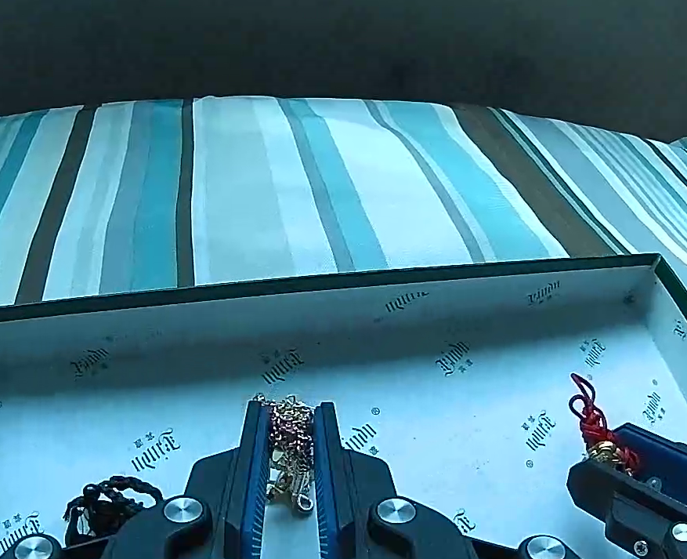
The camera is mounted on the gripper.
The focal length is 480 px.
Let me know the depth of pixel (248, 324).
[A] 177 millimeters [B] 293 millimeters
[A] 177 millimeters
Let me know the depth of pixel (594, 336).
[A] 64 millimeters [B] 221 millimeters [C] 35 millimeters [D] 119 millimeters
[B] 221 millimeters
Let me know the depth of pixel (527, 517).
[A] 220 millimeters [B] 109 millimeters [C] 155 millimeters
[C] 155 millimeters
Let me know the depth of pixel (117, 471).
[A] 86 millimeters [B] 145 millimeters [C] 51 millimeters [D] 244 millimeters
[B] 145 millimeters
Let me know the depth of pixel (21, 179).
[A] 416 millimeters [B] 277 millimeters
[B] 277 millimeters
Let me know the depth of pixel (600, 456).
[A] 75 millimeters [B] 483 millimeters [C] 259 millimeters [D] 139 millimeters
[D] 139 millimeters
